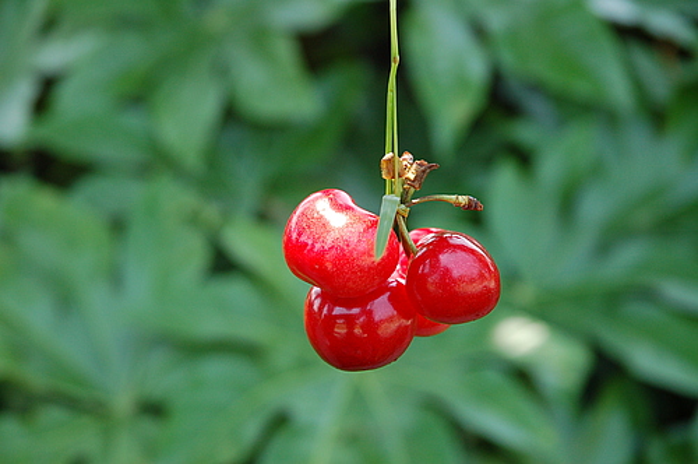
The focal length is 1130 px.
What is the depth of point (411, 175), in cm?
23.7
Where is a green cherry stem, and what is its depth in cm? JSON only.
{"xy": [450, 199], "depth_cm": 23.1}
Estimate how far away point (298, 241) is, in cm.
23.6
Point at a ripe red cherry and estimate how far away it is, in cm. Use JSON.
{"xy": [337, 245], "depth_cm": 23.2}
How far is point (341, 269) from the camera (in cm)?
23.1
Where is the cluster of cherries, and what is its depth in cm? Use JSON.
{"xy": [380, 287], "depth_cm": 24.9}
